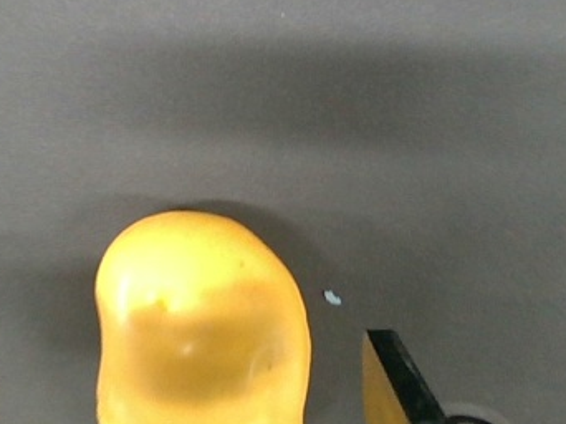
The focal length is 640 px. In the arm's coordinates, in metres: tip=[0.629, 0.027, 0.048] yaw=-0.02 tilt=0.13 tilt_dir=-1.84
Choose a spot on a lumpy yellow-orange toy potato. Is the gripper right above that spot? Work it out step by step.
Lumpy yellow-orange toy potato: pixel (204, 330)
Where the gripper would land: (179, 367)
Error right in the picture ≈ 0.007 m
Error up in the picture ≈ 0.010 m
Picture right, in the arm's axes = (cos(yaw), sin(yaw)) = (cos(-0.02), sin(-0.02)) = (1.000, -0.020)
Picture up, in the arm's axes = (-sin(yaw), cos(yaw)) = (0.020, 1.000)
Move = error right × picture right + error up × picture up = 0.007 × (1.000, -0.020) + 0.010 × (0.020, 1.000) = (0.007, 0.010) m
Target = tip + move = (0.629, 0.027) + (0.007, 0.010) = (0.636, 0.037) m
Distance to move = √(0.007² + 0.010²) = 0.012 m
Lined up (within 0.02 m)? 0.012 < 0.02, so yes
